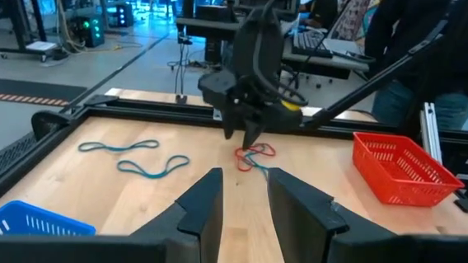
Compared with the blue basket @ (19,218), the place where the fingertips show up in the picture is higher.
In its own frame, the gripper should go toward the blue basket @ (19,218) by 234 mm left and 127 mm down.
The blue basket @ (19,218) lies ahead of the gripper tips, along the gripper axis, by 145 mm.
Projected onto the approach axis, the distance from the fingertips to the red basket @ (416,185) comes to 248 mm.
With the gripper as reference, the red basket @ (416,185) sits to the right.
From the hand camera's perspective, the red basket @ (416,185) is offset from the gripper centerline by 143 mm down.
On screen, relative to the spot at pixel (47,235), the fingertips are higher.
